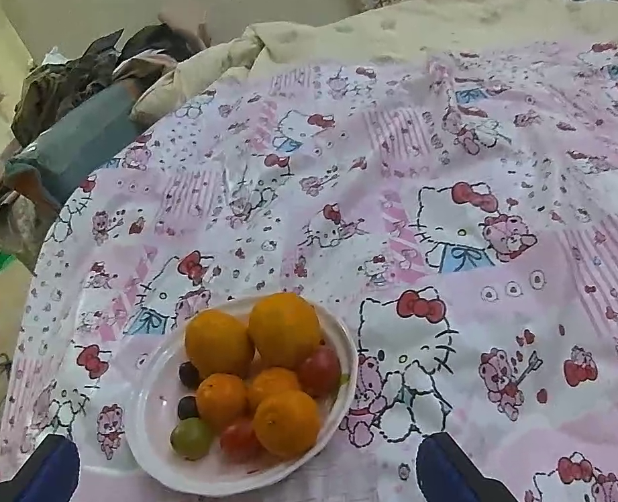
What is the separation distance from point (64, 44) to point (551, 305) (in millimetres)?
1799

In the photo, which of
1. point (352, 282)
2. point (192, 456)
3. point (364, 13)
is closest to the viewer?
point (192, 456)

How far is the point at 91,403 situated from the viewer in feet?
1.077

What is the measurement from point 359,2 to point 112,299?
1491 mm

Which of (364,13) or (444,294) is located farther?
(364,13)

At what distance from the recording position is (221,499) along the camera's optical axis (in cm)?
24.9

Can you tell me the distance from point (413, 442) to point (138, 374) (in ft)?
0.849

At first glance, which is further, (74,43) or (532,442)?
(74,43)

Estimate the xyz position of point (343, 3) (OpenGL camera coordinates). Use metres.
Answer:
(0.169, 0.987, -1.429)

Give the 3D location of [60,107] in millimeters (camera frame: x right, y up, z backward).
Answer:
(-560, 364, -807)

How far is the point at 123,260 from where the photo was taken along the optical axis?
0.514 m

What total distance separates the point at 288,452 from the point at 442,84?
20.84 inches

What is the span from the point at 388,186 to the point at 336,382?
0.268 meters

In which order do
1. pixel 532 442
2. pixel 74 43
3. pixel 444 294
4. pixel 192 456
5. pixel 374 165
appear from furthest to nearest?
pixel 74 43
pixel 374 165
pixel 444 294
pixel 192 456
pixel 532 442

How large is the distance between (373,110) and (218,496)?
1.701ft

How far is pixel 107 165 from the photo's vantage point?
1.997ft

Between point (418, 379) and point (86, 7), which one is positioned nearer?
point (418, 379)

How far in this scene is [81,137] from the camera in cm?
63.3

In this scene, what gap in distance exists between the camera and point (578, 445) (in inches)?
7.92

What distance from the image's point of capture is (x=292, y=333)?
30.6 centimetres

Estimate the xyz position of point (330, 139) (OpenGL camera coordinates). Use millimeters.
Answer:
(33, 157, -569)

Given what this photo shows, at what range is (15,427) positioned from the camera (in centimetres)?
37.9

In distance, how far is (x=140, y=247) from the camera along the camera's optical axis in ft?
1.734
